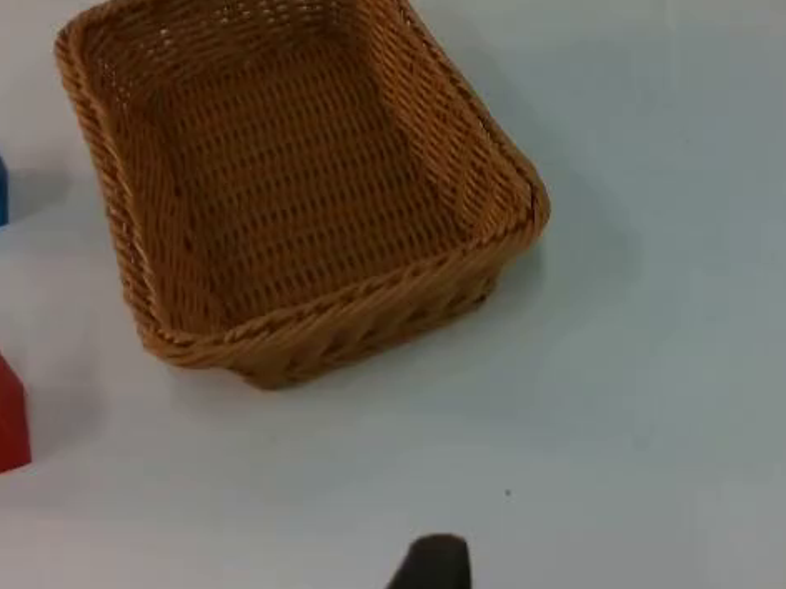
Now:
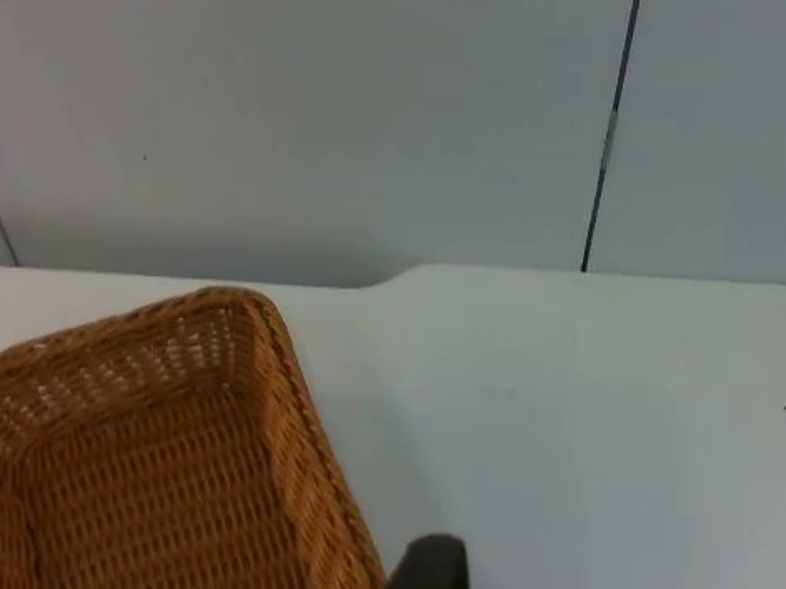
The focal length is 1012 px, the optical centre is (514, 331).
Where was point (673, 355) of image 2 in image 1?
[763, 2]
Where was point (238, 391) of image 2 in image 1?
[343, 42]
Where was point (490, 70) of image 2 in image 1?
out of view
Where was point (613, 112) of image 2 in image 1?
out of view
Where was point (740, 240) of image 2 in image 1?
out of view
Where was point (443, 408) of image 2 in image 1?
[538, 55]
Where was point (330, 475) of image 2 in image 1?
[436, 54]
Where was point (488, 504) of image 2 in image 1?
[588, 119]
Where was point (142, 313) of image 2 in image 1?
out of view
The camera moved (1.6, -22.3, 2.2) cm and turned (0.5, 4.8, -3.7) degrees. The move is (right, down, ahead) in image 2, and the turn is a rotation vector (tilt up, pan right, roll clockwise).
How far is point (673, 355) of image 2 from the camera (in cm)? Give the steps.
Same point in image 1: (763, 2)
Lens distortion: small
With the camera's turn undone = (763, 2) rotated by (-0.5, -4.8, 3.7) degrees = (694, 31)
Disparity in y = 31 - 355 = -324 px
Pixels from centre = 31 - 331 = -300 px
Depth = (focal length * move down - pixels from centre * move ahead) / disparity = (1012 * (-22.3) - (-300) * 2.2) / (-324) = (-22567.6 - (-660)) / (-324) = -21907.6 / (-324) = 67.6 cm
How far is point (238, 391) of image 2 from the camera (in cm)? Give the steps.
Same point in image 1: (343, 42)
Lens distortion: small
With the camera's turn undone = (343, 42) rotated by (-0.5, -4.8, 3.7) degrees = (274, 33)
Disparity in y = 33 - 391 = -358 px
Pixels from centre = 33 - 331 = -298 px
Depth = (focal length * move down - pixels from centre * move ahead) / disparity = (1012 * (-22.3) - (-298) * 2.2) / (-358) = (-22567.6 - (-655.6)) / (-358) = -21912 / (-358) = 61.2 cm
